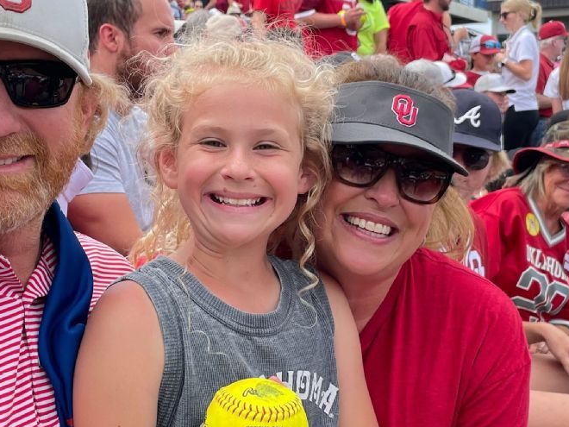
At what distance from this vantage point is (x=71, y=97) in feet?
5.76

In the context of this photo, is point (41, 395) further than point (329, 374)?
No

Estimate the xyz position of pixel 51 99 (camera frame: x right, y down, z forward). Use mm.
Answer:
(-494, -243, 1690)

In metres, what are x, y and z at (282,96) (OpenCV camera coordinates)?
(-0.01, -0.28, 1.94)

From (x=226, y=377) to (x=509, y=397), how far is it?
33.1 inches

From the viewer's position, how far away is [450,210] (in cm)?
263

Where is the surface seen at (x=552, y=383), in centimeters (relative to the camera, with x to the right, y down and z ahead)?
(128, 82, 410)

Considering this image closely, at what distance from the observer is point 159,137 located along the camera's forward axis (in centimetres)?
203

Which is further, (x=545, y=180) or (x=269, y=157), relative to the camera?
(x=545, y=180)

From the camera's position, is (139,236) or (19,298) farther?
(139,236)

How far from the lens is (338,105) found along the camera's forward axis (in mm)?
2156

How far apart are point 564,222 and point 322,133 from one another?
121 inches

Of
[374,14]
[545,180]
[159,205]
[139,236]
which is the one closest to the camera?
[159,205]

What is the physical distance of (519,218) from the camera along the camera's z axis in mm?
4392

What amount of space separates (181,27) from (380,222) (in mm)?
5458

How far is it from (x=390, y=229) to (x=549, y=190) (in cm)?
273

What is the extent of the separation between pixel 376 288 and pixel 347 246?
177 millimetres

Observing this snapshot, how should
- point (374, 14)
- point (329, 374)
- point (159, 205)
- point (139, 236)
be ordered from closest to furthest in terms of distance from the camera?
point (329, 374) → point (159, 205) → point (139, 236) → point (374, 14)

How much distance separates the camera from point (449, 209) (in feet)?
8.62

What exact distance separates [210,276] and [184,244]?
0.60 ft

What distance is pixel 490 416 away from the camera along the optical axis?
7.03ft

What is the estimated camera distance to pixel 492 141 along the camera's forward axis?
3.65 metres

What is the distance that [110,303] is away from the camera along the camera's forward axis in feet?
5.55
